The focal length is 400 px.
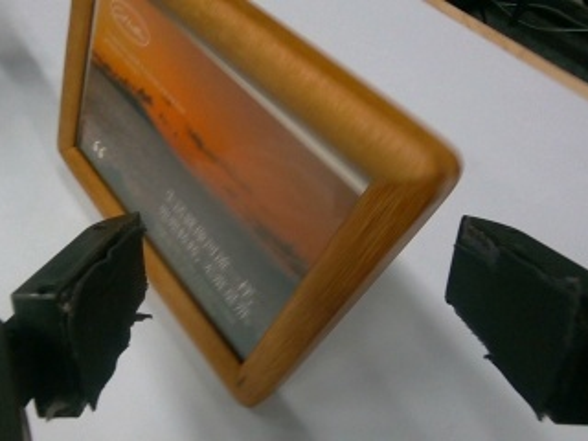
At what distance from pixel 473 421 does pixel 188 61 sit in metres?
0.18

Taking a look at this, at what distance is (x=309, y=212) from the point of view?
0.12 m

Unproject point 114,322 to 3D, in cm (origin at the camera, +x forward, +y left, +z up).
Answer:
(7.7, 3.6, -2.0)

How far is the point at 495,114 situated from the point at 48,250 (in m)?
0.30

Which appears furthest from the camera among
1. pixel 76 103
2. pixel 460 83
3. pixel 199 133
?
pixel 460 83

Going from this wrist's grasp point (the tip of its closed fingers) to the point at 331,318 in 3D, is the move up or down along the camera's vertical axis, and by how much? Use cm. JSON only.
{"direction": "down", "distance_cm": 2.4}

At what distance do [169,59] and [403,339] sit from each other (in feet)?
0.51

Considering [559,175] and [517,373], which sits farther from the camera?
[559,175]

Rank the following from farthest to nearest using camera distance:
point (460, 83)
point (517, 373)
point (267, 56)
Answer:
point (460, 83)
point (267, 56)
point (517, 373)

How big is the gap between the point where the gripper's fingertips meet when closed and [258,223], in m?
0.02

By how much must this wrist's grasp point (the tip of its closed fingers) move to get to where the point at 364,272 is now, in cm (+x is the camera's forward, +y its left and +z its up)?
(0.1, -2.1, -0.8)

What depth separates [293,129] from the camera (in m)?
0.12

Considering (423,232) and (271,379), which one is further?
(423,232)

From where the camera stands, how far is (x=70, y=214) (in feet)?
0.66

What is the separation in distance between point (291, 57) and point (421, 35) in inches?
11.09

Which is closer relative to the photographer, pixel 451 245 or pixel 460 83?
pixel 451 245

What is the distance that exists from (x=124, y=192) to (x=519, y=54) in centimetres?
35.3

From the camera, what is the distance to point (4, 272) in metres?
0.18

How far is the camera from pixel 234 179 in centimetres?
13.5

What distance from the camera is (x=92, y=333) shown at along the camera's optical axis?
6.9cm

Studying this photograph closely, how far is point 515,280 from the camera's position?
0.261ft

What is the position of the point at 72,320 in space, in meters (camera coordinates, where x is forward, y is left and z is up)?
(0.062, 0.036, -0.017)

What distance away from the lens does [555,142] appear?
0.946ft

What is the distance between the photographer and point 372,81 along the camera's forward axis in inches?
11.79

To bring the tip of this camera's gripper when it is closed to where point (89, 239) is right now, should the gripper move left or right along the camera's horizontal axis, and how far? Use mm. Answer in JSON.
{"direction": "left", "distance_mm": 40}

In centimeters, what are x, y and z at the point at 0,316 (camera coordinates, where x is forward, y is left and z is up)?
(16.6, 13.1, -4.3)
